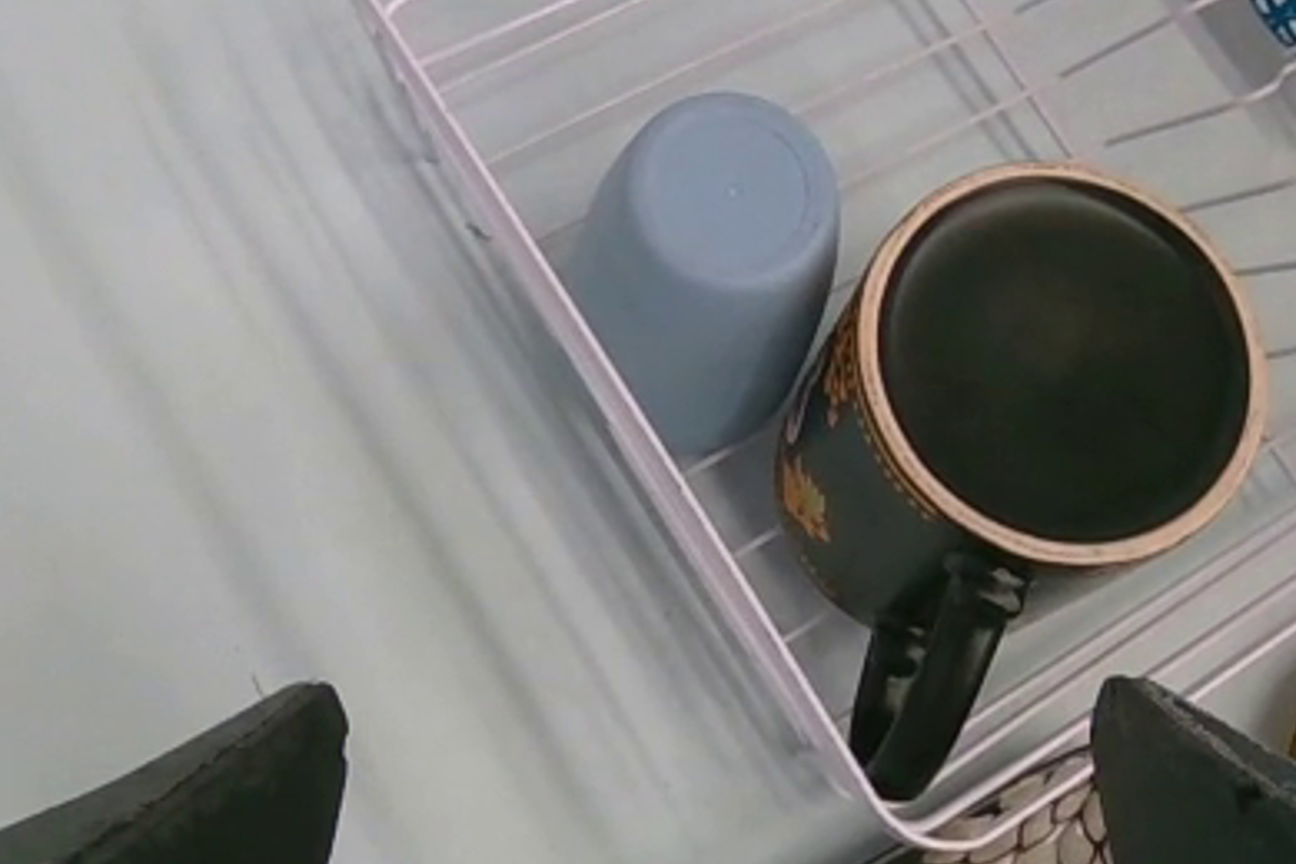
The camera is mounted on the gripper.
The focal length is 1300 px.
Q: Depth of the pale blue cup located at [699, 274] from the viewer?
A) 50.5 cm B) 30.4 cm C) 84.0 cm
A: B
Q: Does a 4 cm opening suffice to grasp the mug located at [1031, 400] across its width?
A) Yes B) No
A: B
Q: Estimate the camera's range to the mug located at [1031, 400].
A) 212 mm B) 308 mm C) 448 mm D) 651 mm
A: B
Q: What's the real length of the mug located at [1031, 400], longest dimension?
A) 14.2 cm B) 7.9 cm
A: A
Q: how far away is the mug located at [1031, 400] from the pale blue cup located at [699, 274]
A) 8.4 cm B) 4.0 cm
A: A
